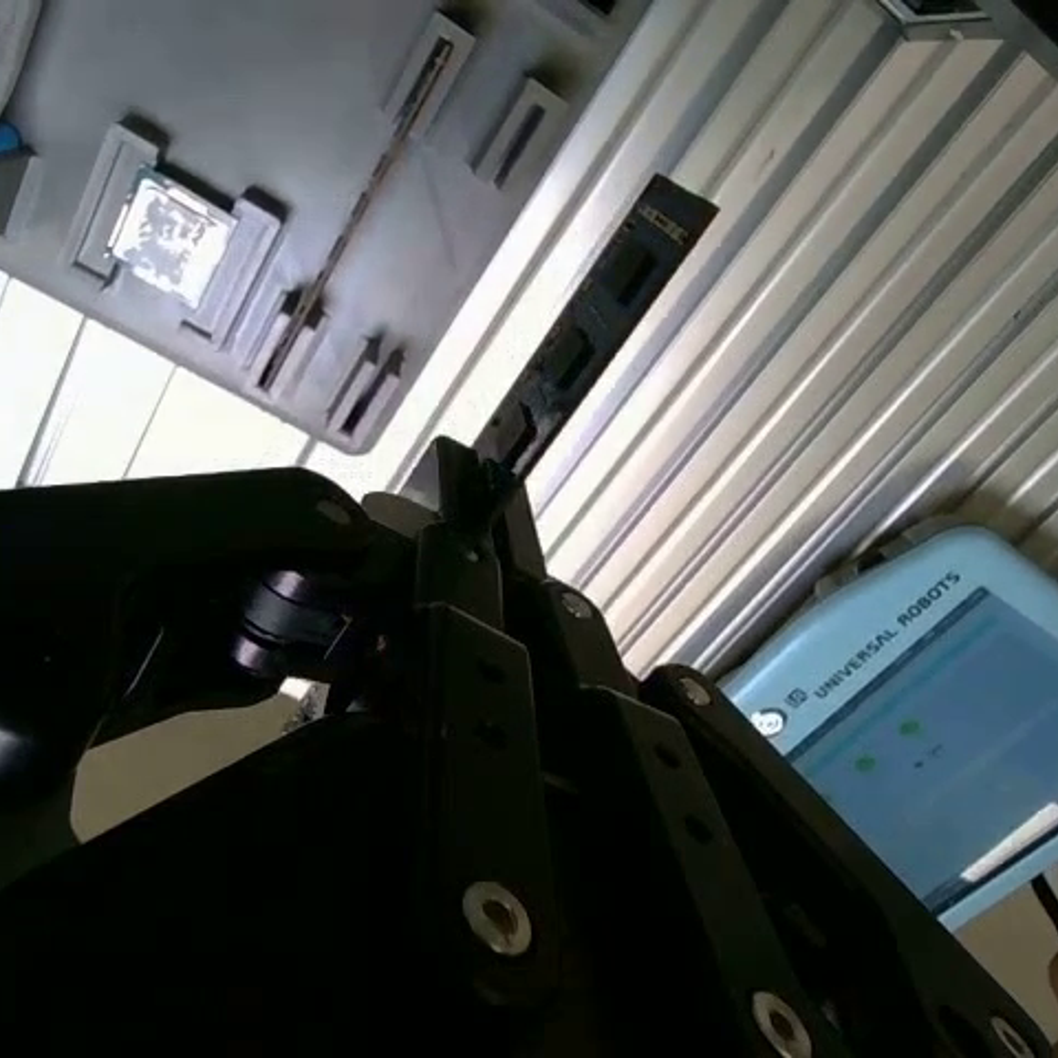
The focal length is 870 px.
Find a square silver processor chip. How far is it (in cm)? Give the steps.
Pixel: (170, 236)
Edges: (122, 212), (216, 261)
Size in pixels = √((216 − 122)² + (261 − 212)²) = 106 px
True size ≈ 3.6 cm
Depth = focal length × true size ÷ size in pixels = 870 × 3.6 ÷ 106 = 29.5 cm
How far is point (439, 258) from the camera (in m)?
0.33
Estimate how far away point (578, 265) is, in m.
0.33
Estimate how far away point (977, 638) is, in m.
0.38
